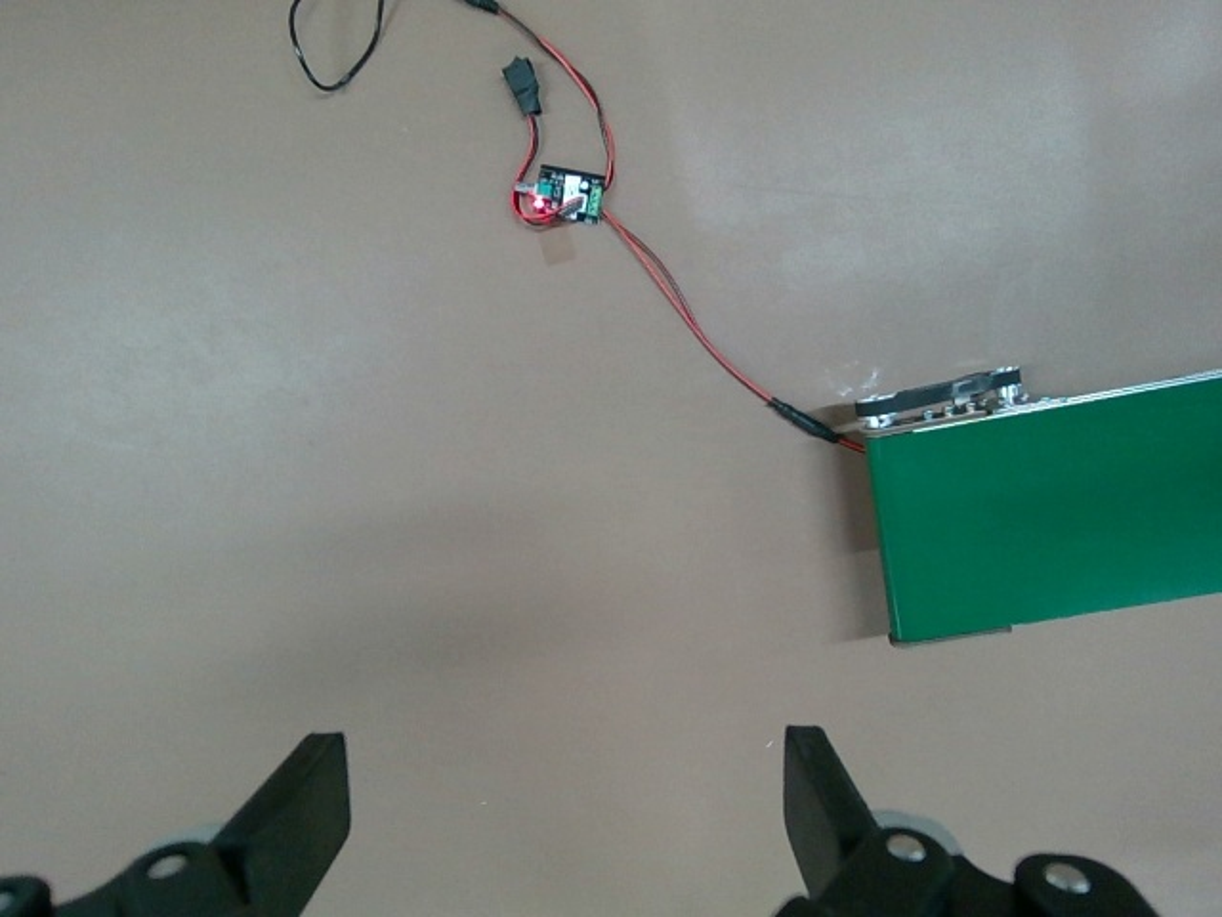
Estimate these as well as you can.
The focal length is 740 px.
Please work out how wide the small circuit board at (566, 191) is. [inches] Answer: 1.3 in
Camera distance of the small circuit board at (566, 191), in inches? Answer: 21.3 in
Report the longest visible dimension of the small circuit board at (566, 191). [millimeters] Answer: 53 mm
